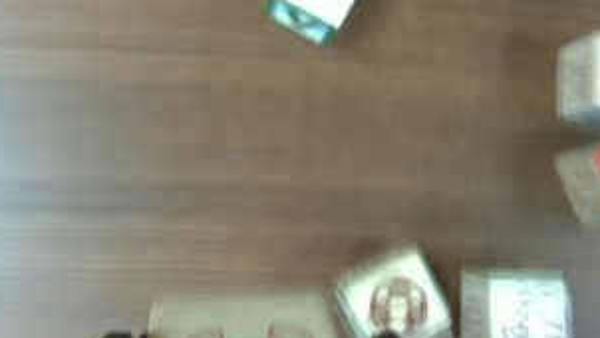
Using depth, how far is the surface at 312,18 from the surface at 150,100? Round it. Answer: distance from the surface at 312,18 to the surface at 150,100 is roughly 0.07 m
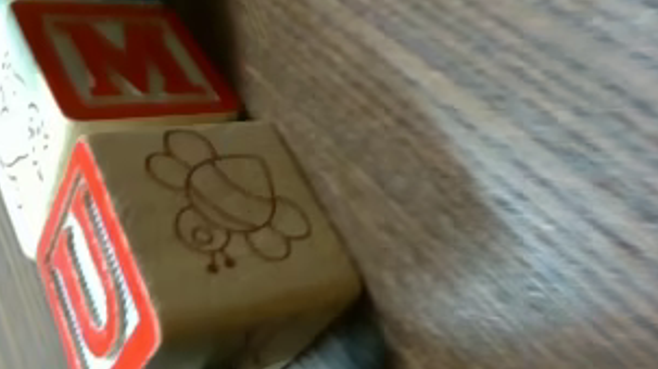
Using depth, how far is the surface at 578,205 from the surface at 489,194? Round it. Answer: distance from the surface at 578,205 to the surface at 489,194 is roughly 0.01 m
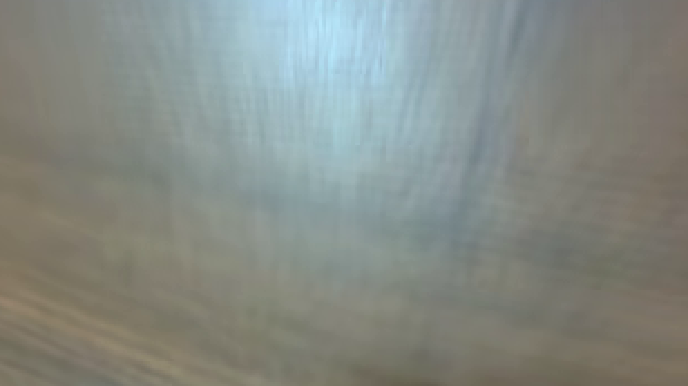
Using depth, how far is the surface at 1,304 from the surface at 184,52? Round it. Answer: distance from the surface at 1,304 to the surface at 184,52 is roughly 0.09 m
